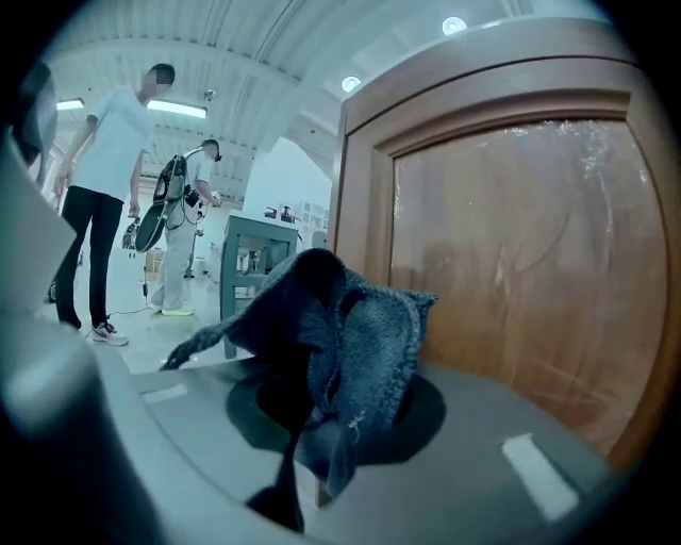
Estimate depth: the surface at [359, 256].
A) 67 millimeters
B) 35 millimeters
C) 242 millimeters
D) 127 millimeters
D
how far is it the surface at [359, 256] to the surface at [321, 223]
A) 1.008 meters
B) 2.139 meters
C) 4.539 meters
C
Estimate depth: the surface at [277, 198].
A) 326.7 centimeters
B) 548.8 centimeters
A
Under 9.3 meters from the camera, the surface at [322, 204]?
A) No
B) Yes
B
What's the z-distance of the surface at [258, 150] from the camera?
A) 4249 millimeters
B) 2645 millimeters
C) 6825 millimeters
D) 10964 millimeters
B
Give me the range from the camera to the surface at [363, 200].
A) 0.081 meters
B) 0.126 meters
B
